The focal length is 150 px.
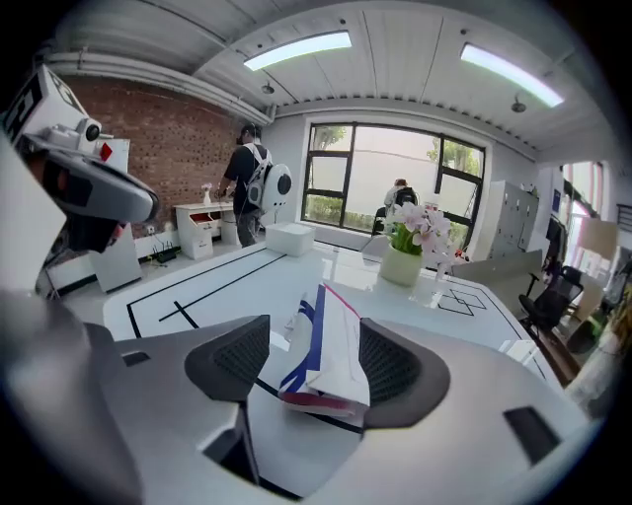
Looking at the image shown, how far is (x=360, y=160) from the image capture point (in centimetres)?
259.6

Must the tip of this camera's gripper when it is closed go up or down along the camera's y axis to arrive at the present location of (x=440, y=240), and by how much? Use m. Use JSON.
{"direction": "up", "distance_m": 0.066}

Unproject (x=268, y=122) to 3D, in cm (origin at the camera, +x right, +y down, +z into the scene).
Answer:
(-93.9, -261.9, 255.3)

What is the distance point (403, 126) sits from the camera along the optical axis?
2.080 metres

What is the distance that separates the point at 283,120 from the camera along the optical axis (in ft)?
8.699

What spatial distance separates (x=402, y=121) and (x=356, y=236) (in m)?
2.307

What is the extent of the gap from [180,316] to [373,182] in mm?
3118

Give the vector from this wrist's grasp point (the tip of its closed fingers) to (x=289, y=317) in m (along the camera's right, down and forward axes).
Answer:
(-0.027, 0.052, 0.103)

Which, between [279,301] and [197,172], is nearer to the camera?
[279,301]

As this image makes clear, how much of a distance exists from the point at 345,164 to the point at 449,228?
2963 mm

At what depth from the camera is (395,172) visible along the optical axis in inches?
95.24

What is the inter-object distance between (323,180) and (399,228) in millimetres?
2995

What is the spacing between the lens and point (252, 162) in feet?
3.659

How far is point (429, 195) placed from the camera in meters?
1.839

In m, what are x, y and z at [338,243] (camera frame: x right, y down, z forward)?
(0.514, -0.070, 2.978)

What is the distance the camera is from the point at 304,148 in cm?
274.4

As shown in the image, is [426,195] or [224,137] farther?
[224,137]

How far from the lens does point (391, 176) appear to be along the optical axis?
8.091ft

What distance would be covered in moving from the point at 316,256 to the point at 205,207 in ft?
6.836

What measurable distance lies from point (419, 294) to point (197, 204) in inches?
106.29

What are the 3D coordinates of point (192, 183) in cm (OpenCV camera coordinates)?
(-194.9, -101.5, 192.5)

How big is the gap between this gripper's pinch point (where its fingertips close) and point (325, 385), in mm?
92

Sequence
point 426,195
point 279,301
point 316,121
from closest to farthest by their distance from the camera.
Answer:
point 279,301 → point 426,195 → point 316,121

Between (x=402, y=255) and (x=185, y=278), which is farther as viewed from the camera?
(x=402, y=255)

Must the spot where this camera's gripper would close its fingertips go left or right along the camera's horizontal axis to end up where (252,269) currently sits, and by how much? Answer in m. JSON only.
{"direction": "left", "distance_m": 0.129}

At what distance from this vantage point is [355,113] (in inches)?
82.99

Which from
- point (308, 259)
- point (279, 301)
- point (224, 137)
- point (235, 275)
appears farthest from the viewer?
point (224, 137)
